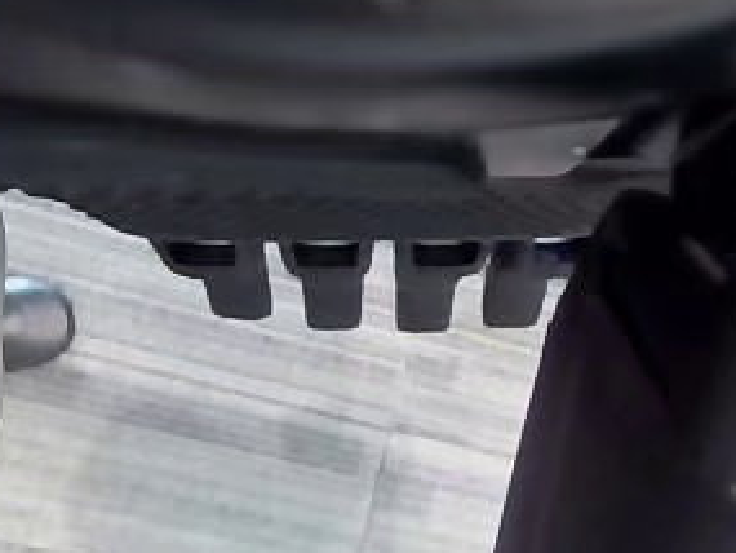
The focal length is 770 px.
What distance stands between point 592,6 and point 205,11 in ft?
0.080

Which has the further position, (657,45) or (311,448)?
(311,448)

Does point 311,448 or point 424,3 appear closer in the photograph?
point 424,3

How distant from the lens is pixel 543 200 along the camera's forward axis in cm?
7.4

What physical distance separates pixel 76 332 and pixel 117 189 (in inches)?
21.85

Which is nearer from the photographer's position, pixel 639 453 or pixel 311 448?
pixel 639 453

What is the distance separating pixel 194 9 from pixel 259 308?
103 millimetres

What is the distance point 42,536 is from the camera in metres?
0.558

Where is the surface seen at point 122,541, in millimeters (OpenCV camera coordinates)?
(-187, 201, 566)

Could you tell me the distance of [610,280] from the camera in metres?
0.062

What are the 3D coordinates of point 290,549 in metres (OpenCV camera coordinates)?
(-0.061, 0.216, 0.586)

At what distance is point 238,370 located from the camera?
1.999ft

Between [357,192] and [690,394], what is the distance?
0.035 meters

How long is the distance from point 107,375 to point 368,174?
1.863 ft

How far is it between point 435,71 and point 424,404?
58.9cm

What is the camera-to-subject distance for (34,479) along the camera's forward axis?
565 mm

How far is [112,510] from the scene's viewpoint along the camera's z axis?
1.868ft

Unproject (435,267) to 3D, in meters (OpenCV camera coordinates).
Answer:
(0.010, -0.001, 0.116)

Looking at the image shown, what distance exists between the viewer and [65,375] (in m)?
0.586

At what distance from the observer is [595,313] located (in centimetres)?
6.3

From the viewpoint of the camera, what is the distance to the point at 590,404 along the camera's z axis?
6.0cm
